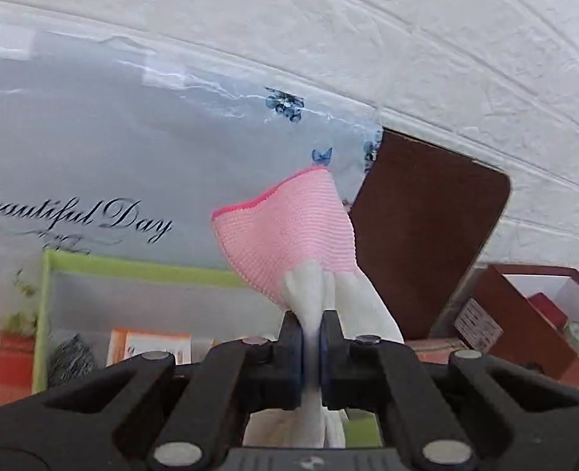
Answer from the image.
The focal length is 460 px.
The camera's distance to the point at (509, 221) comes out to 54 cm.
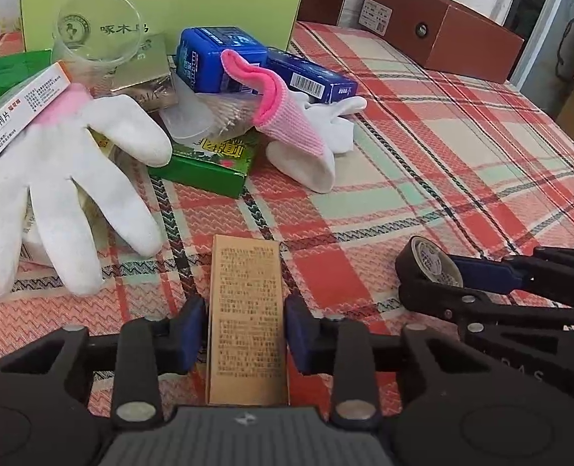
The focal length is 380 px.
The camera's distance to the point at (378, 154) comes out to 30 cm.
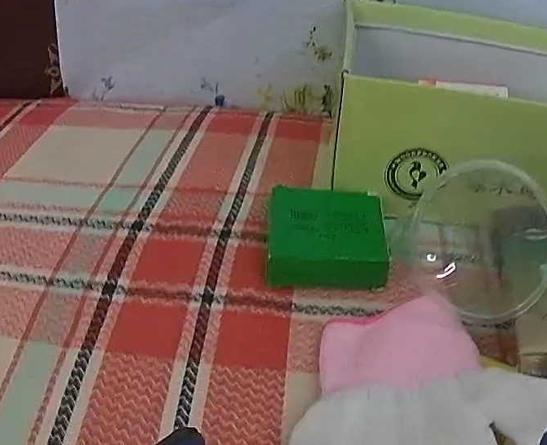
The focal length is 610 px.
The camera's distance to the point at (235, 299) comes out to 29 cm.
